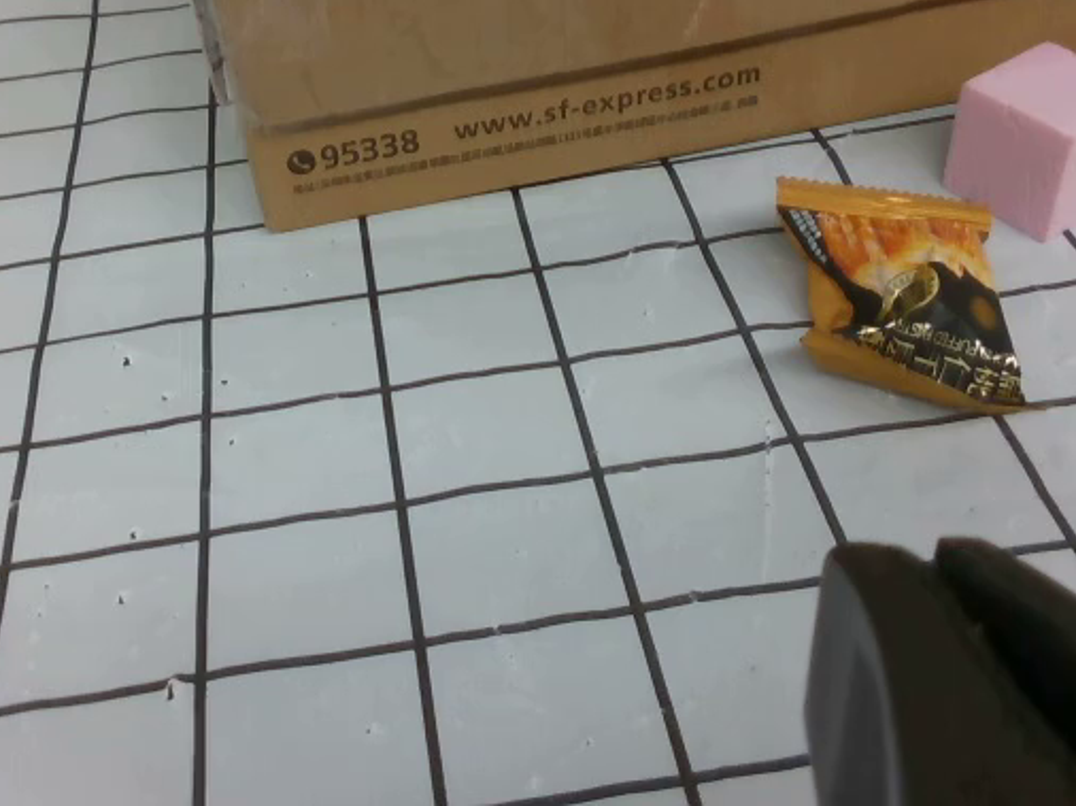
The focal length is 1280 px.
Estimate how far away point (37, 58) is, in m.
0.509
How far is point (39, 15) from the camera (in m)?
0.536
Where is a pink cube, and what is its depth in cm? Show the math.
Location: (1023, 141)
Edge pixels: (1021, 56), (1021, 228)
Apparent size = 228 - 56 = 172 px
Actual size ~ 4.8 cm
Distance = focal length * actual size / apparent size = 1280 * 4.8 / 172 = 35.7 cm
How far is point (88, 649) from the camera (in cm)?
29.3
